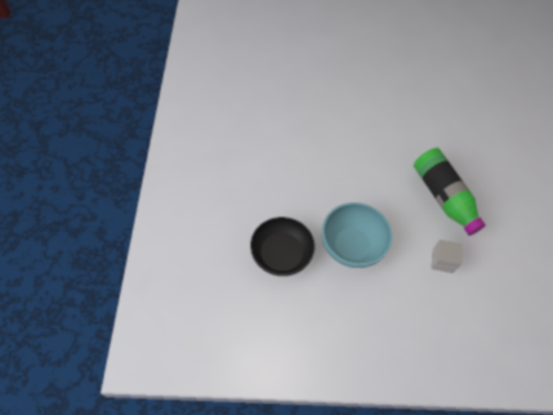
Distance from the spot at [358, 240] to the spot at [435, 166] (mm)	167
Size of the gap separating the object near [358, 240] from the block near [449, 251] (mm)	70
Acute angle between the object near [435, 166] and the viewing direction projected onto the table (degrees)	28
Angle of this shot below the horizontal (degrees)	59
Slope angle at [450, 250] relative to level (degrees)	0
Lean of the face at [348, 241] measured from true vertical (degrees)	90
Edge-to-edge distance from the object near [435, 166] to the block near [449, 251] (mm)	28
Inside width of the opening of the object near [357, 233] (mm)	97
